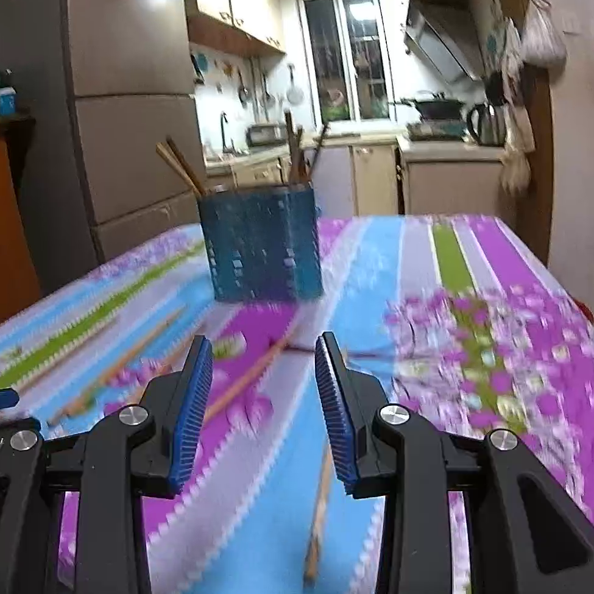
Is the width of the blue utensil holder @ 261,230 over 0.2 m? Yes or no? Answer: No
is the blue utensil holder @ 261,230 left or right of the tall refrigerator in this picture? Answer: Right
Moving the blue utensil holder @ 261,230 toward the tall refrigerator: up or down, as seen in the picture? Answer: Up
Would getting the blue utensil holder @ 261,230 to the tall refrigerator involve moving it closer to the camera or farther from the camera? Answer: Farther
